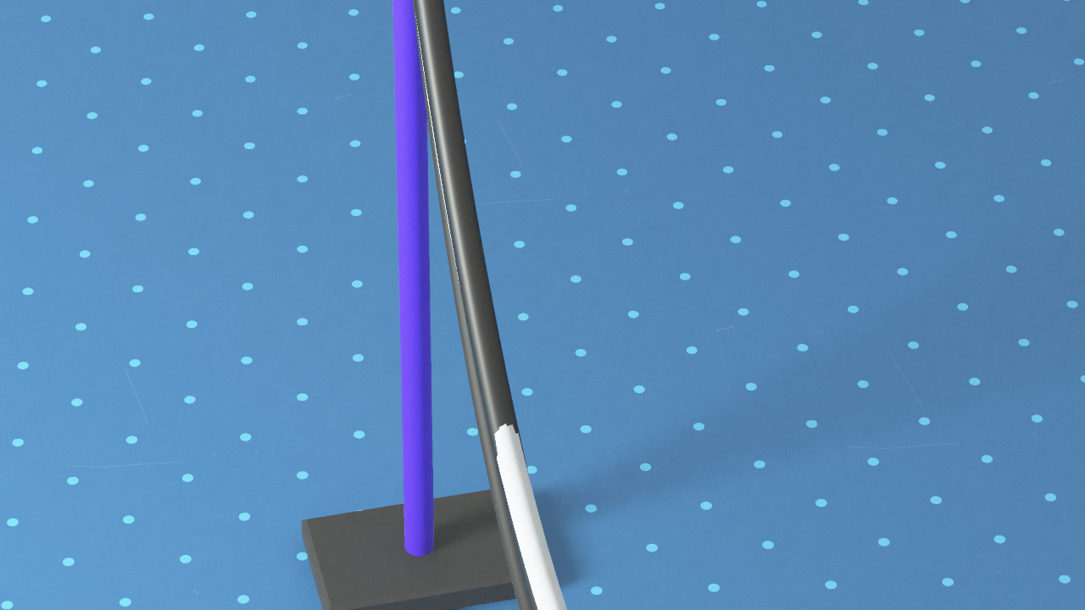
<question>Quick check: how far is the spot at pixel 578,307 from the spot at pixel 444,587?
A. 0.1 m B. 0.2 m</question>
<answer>B</answer>
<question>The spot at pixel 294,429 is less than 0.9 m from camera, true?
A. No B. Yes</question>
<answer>A</answer>
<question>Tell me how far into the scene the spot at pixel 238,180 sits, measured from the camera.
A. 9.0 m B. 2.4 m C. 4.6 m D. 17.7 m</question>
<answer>B</answer>
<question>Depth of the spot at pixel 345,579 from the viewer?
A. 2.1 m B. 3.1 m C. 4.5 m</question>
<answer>A</answer>
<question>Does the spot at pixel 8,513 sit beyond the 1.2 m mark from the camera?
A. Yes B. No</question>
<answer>A</answer>
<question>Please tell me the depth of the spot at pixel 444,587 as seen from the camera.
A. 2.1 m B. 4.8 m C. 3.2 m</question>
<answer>A</answer>
